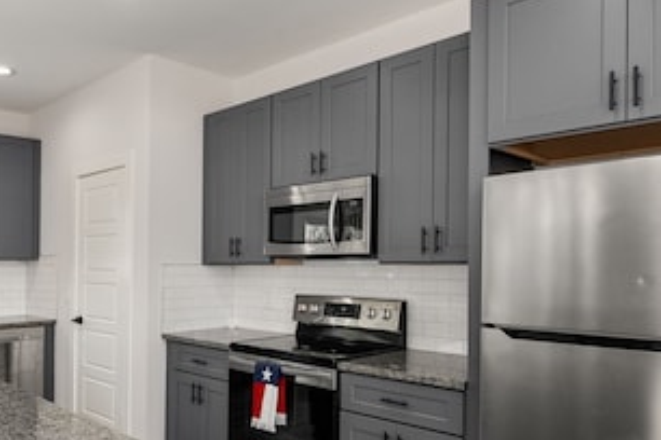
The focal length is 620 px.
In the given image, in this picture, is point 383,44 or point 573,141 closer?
point 573,141

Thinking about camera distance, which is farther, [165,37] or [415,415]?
[165,37]

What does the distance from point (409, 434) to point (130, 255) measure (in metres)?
2.08

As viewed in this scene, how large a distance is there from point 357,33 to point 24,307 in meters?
3.49

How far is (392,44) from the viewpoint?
3580 mm

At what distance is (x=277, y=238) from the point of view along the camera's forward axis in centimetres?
364

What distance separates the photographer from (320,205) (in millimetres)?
3444

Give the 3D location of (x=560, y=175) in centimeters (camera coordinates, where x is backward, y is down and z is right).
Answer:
(-220, -13, 73)

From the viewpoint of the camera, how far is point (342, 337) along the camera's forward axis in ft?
11.6

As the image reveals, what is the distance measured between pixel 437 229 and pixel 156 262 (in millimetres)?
1778

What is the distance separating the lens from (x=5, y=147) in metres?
4.60

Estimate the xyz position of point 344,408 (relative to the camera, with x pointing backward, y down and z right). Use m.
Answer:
(-2.89, 0.89, 0.06)

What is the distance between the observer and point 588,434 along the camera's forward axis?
205 cm

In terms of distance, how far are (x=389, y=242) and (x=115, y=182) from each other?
77.2 inches

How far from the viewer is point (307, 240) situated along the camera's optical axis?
3.46 meters

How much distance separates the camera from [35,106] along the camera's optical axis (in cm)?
490

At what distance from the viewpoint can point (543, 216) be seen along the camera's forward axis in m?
2.22

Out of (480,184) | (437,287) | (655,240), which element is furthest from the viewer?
(437,287)

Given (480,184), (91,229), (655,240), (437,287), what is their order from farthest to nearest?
(91,229) > (437,287) > (480,184) > (655,240)

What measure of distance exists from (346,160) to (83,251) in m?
2.12

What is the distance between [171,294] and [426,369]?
1.84 meters

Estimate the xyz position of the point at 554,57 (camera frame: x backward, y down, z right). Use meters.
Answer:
(-2.46, -0.57, 0.77)
